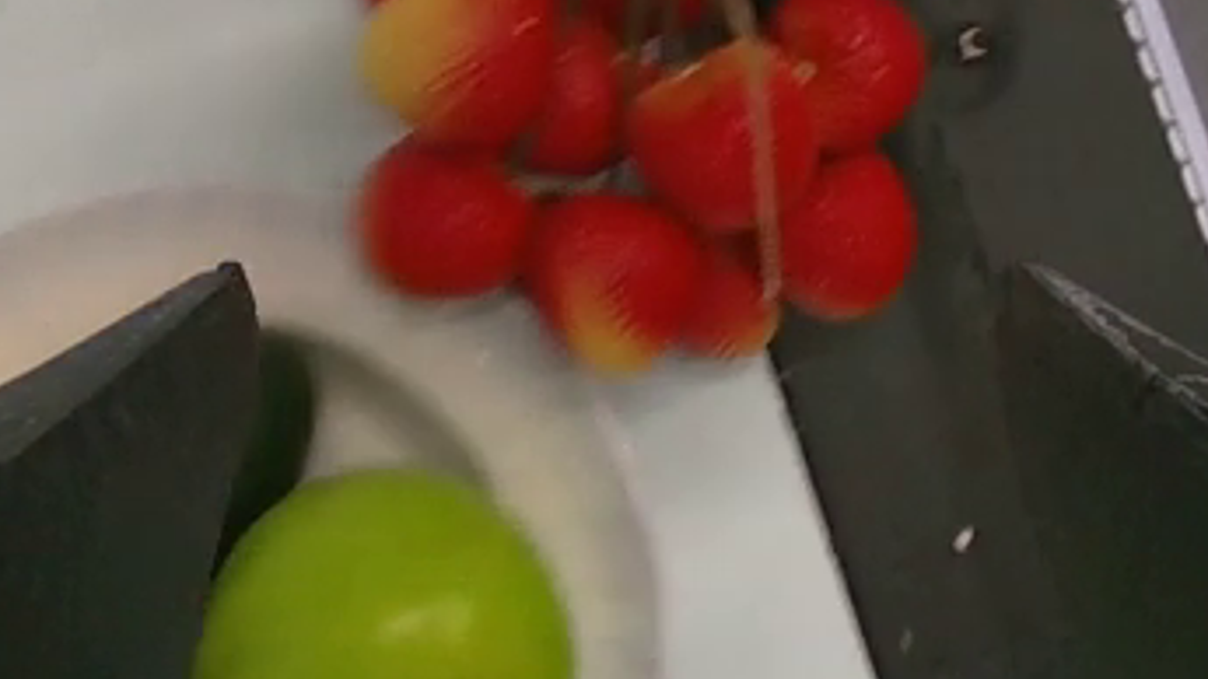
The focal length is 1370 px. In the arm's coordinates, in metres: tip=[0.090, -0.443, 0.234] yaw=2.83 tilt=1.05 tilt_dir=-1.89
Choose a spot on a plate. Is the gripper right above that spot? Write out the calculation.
Plate: at (523, 379)
Where the gripper would land: (616, 339)
Offset right in the picture ≈ -0.022 m
Offset up in the picture ≈ -0.008 m
Picture right, in the arm's axes = (cos(yaw), sin(yaw)) = (cos(2.83), sin(2.83)) = (-0.952, 0.307)
Picture up, in the arm's axes = (-sin(yaw), cos(yaw)) = (-0.307, -0.952)
Move = offset right × picture right + offset up × picture up = -0.022 × (-0.952, 0.307) + (-0.008) × (-0.307, -0.952) = (0.023, 0.001) m
Target = tip + move = (0.090, -0.443) + (0.023, 0.001) = (0.113, -0.442) m
Distance to move = √(0.023² + 0.001²) = 0.023 m
Lined up (within 0.02 m)? 0.023 ≥ 0.02, so no
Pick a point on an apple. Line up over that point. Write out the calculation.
Apple: at (379, 670)
Where the gripper would land: (616, 339)
Offset right in the picture ≈ -0.045 m
Offset up in the picture ≈ -0.061 m
Picture right, in the arm's axes = (cos(yaw), sin(yaw)) = (cos(2.83), sin(2.83)) = (-0.952, 0.307)
Picture up, in the arm's axes = (-sin(yaw), cos(yaw)) = (-0.307, -0.952)
Move = offset right × picture right + offset up × picture up = -0.045 × (-0.952, 0.307) + (-0.061) × (-0.307, -0.952) = (0.062, 0.044) m
Target = tip + move = (0.090, -0.443) + (0.062, 0.044) = (0.152, -0.399) m
Distance to move = √(0.062² + 0.044²) = 0.076 m
Lined up before the move (within 0.02 m)? 0.076 ≥ 0.02, so no
